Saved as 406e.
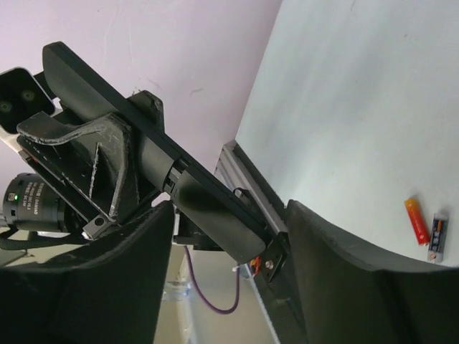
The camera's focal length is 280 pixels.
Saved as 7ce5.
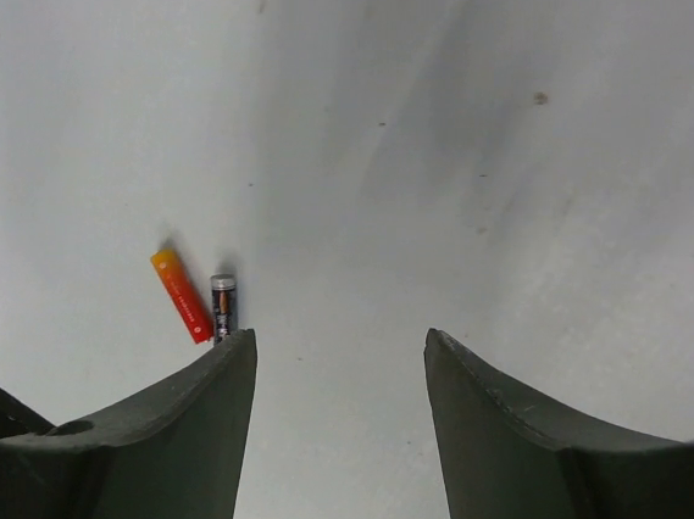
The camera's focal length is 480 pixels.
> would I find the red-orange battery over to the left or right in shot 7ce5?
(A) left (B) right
(A) left
